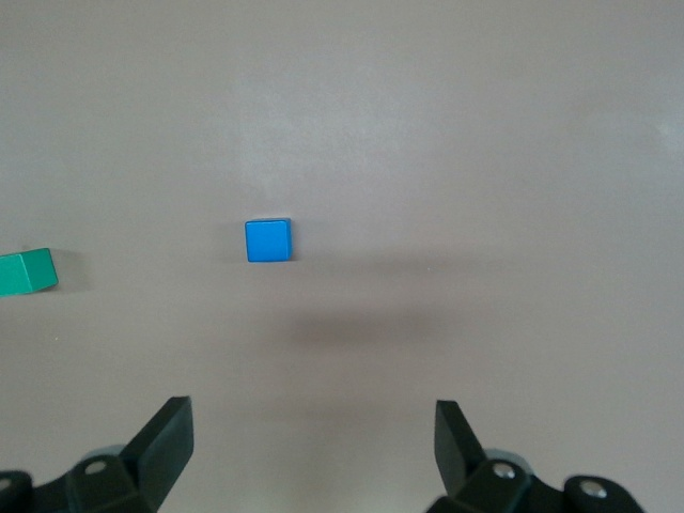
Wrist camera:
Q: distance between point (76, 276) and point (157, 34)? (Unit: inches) 12.9
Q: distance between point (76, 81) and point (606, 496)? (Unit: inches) 24.9
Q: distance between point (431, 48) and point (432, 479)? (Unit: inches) 23.6
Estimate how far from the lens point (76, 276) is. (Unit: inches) 21.6
